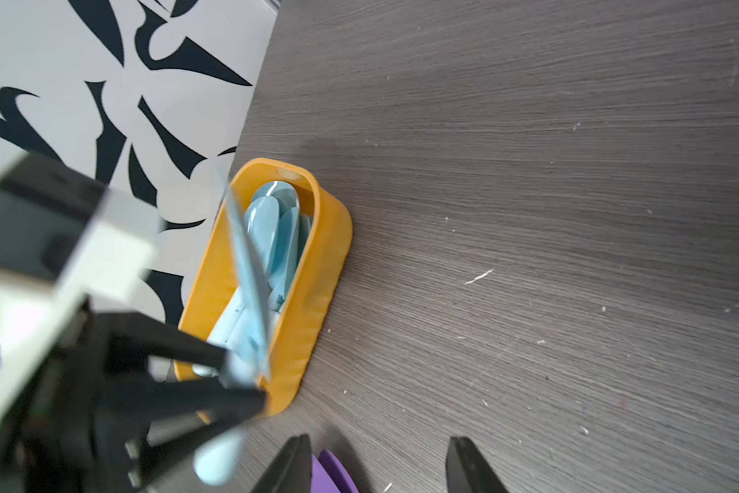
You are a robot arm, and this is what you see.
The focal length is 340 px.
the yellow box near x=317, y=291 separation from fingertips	23.3 centimeters
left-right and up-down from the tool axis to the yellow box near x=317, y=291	left 6.5 centimeters, then down 7.8 centimeters
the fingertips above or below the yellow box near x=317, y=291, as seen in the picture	below
